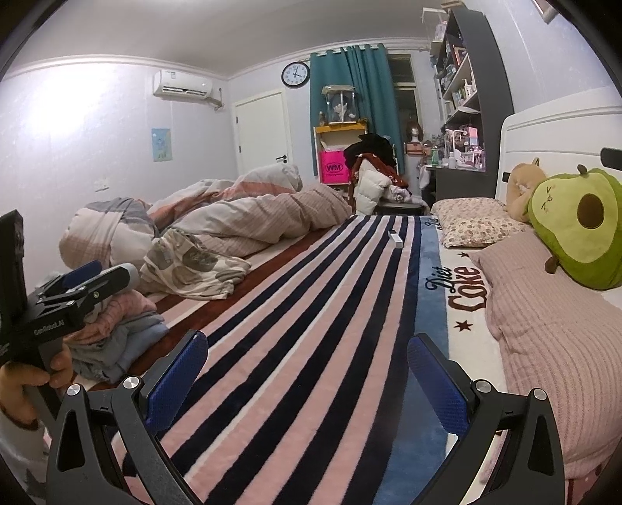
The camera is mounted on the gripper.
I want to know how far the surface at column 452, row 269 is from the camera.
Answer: 58.7 cm.
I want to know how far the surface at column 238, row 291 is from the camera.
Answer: 61.0 cm.
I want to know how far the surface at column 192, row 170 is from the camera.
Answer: 266.9 cm.
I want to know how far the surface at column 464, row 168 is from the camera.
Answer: 111.7 cm.
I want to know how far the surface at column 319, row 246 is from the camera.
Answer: 89.7 cm.
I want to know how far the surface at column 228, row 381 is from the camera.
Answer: 32.6 cm.
